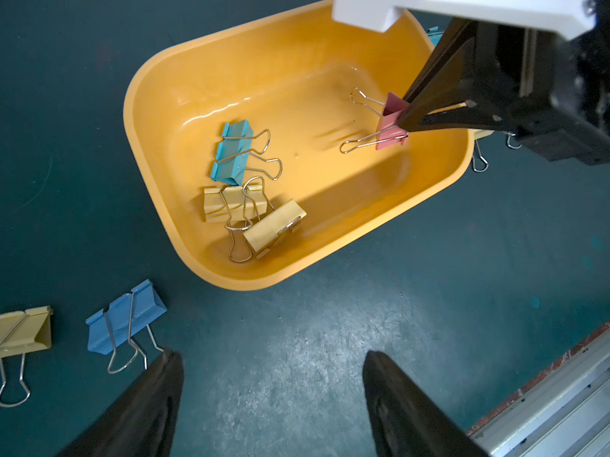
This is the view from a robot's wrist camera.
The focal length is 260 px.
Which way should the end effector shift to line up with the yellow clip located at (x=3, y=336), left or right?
left
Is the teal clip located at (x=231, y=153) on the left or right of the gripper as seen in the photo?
left
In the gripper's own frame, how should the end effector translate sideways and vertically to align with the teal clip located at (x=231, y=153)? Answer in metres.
left by 0.036 metres, up by 0.037 metres
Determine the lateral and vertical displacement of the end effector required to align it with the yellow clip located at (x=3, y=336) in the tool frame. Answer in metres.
left by 0.184 metres, down by 0.056 metres
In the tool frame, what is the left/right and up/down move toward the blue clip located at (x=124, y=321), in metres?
left by 0.109 metres, down by 0.058 metres
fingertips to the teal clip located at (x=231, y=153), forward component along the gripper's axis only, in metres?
approx. 0.162 metres
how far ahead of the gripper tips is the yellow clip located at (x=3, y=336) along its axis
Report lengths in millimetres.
approx. 60 millimetres
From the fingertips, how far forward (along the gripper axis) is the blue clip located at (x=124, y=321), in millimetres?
approx. 74 millimetres
